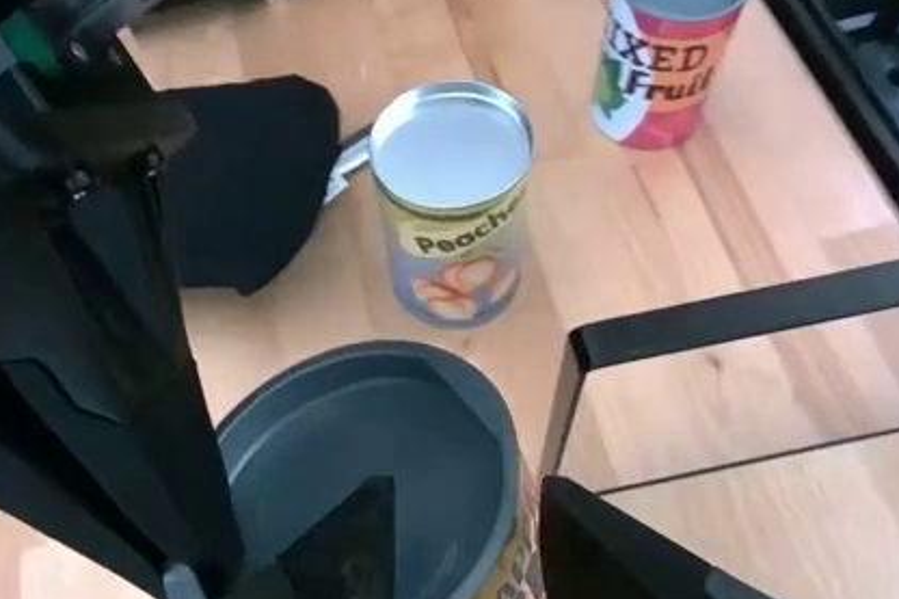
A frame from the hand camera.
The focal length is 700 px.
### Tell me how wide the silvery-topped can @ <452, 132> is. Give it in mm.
58 millimeters or so.

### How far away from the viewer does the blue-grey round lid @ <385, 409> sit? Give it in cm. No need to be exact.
Roughly 13 centimeters.

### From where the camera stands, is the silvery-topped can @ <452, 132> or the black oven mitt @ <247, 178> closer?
The silvery-topped can is the nearer one.

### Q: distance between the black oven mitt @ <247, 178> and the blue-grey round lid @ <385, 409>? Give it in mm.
The distance is about 281 millimeters.

